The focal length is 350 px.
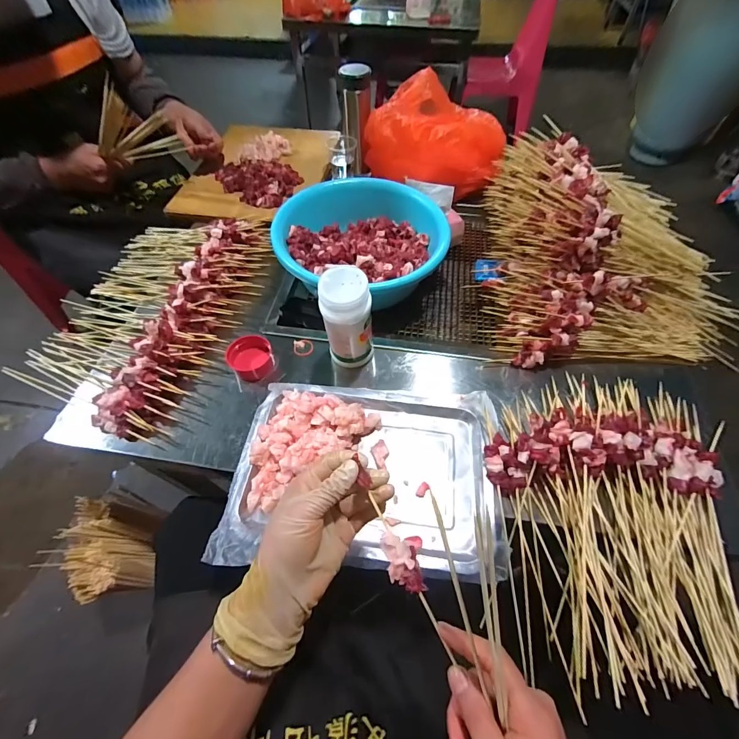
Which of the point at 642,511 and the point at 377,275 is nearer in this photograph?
the point at 642,511

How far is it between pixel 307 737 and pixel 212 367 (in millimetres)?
463

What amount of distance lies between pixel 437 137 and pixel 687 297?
1.651 ft

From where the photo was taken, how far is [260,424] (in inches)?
18.08

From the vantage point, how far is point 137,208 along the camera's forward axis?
2.640 feet

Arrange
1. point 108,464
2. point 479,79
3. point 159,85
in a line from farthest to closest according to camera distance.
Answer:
point 479,79
point 108,464
point 159,85

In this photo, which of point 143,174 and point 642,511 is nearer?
point 642,511

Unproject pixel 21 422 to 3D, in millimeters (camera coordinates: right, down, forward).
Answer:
(-1147, 173, 1138)

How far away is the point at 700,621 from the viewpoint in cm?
35.7

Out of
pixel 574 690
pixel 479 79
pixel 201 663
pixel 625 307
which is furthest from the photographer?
pixel 479 79

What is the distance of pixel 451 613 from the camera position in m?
0.609

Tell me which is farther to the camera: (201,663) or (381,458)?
(381,458)

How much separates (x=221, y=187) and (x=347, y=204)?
0.313m

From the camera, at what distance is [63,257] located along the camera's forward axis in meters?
0.805

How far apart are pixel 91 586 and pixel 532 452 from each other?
738 mm

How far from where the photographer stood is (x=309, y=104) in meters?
1.863

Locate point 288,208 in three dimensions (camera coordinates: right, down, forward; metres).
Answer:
(-0.139, -0.276, 0.591)

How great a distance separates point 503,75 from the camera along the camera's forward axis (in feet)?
6.109

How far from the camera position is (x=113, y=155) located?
0.718 metres

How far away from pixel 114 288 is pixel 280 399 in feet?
1.408

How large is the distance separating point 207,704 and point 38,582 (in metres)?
0.955

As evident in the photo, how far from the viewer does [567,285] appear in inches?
19.79

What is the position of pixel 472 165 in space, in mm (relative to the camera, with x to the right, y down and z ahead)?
(209, -415, 704)
